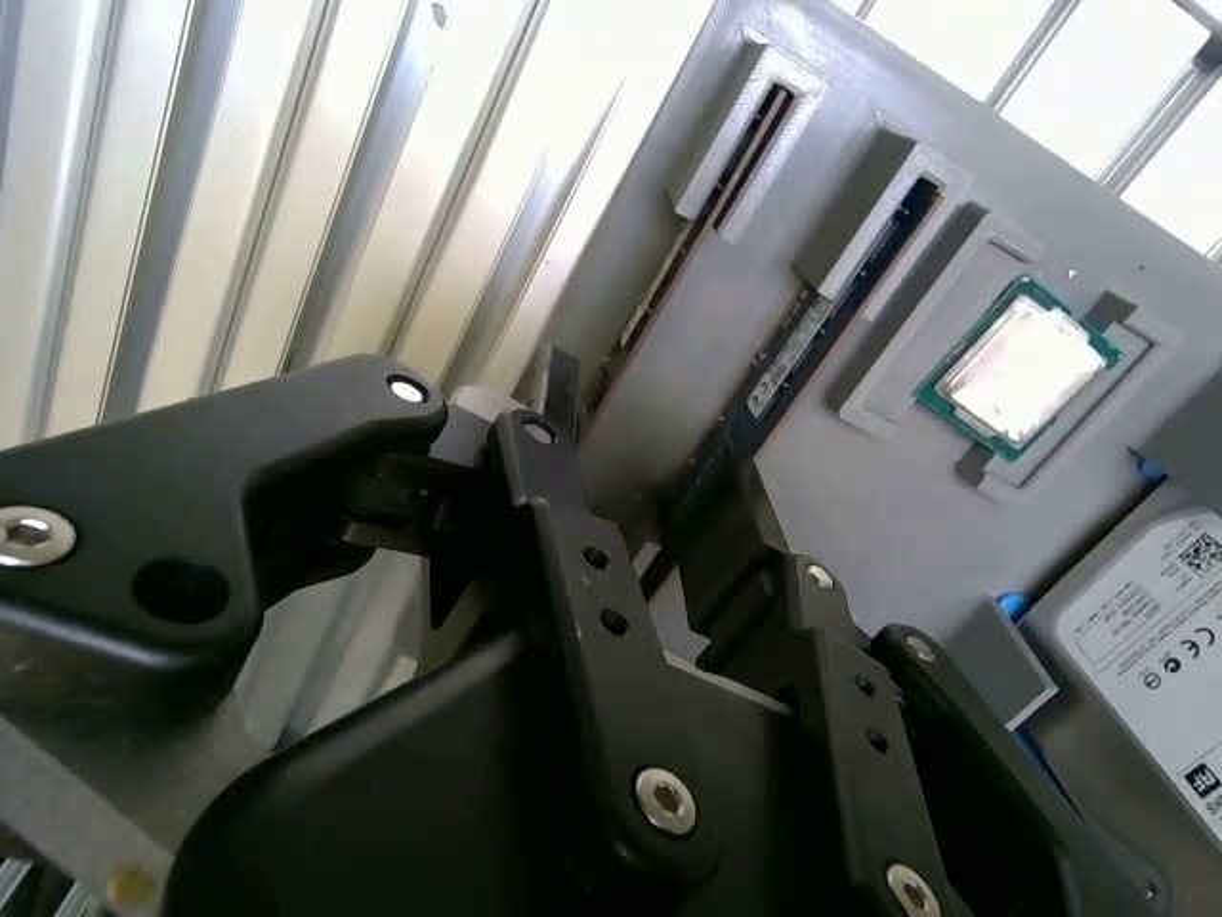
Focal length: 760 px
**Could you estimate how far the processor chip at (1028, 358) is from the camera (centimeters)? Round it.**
Somewhere near 18 cm.

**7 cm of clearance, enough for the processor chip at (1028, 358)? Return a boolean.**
true

